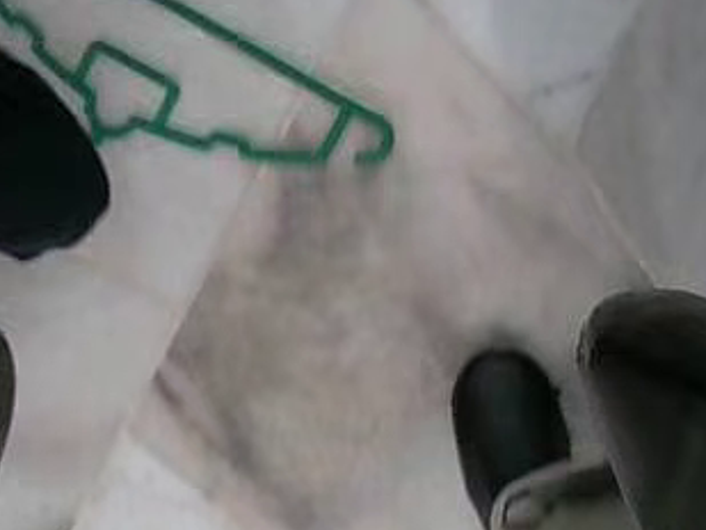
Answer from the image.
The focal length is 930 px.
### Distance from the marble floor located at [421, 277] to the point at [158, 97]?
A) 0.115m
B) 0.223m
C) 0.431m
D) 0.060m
B)

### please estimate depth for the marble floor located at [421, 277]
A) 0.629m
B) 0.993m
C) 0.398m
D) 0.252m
A)

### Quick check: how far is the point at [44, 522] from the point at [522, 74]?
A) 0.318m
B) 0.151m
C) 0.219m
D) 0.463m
D)

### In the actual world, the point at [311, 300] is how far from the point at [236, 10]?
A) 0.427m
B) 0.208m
B)

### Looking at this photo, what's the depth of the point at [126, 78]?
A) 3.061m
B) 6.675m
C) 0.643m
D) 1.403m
C)

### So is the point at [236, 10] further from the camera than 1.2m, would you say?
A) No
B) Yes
A)

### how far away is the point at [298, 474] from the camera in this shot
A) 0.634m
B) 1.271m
A)

